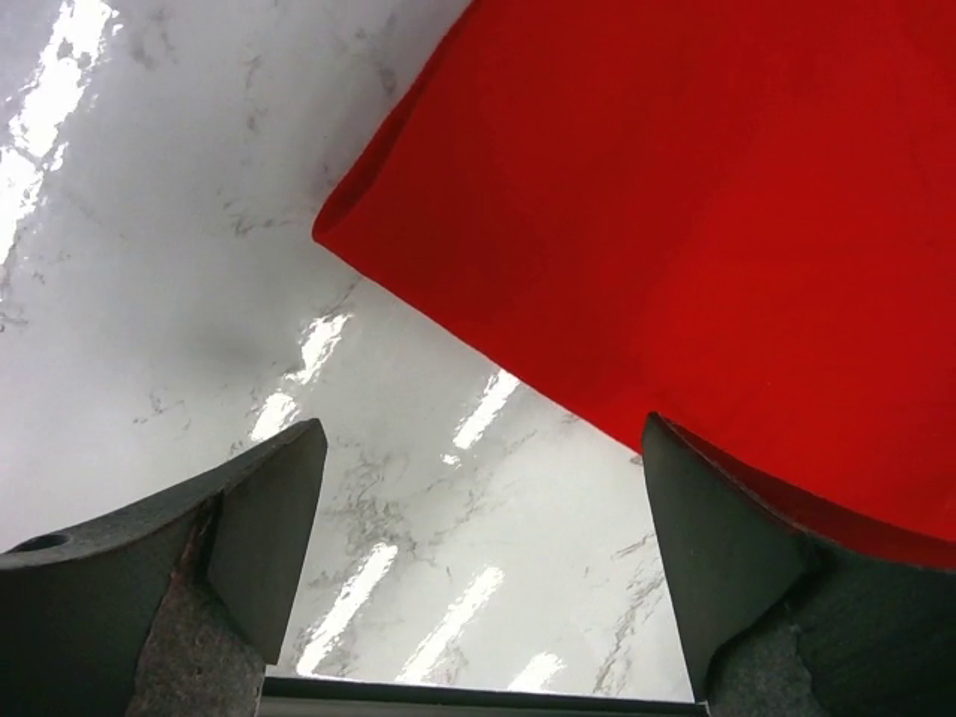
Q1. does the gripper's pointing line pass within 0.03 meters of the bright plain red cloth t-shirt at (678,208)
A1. nope

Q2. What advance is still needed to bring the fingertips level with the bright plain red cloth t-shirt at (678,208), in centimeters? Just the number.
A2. 7.5

